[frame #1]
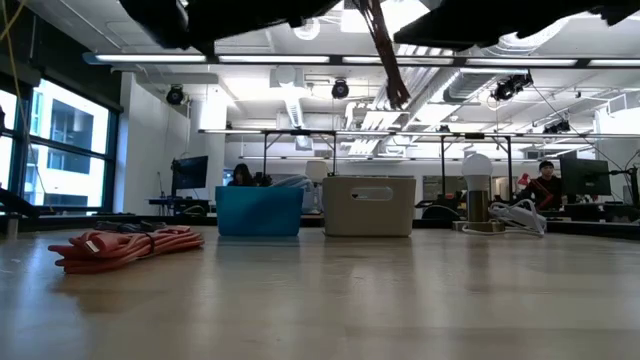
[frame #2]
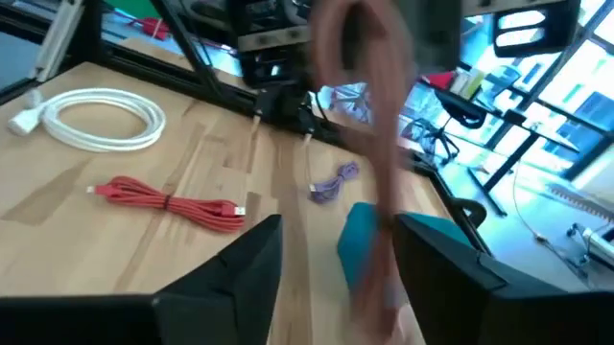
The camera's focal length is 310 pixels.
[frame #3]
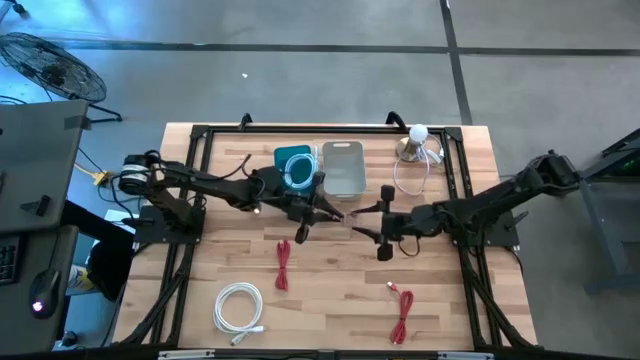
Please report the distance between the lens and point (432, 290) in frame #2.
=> 7.8 centimeters.
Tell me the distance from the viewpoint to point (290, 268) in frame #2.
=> 35.9 centimeters.
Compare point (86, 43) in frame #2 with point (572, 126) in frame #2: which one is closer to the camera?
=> Point (86, 43) in frame #2.
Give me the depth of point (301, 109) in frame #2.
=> 62.7 centimeters.
